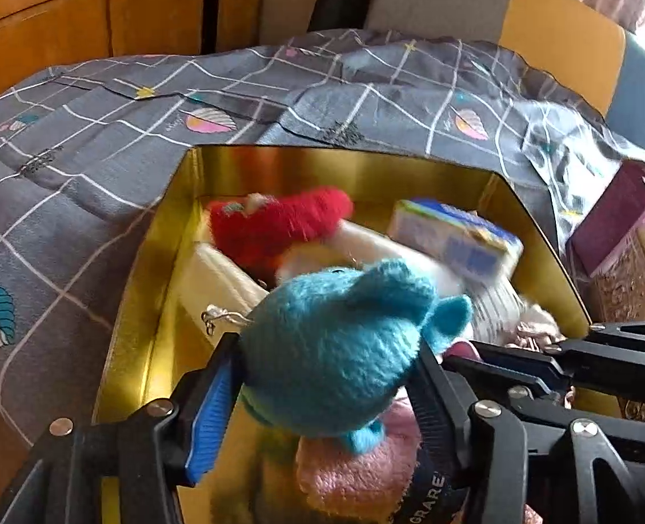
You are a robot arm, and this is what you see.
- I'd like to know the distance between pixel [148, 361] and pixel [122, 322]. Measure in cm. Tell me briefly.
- Roughly 4.5 centimetres.
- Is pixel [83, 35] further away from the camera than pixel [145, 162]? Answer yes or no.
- yes
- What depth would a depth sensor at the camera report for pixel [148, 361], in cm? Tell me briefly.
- 18.4 centimetres.
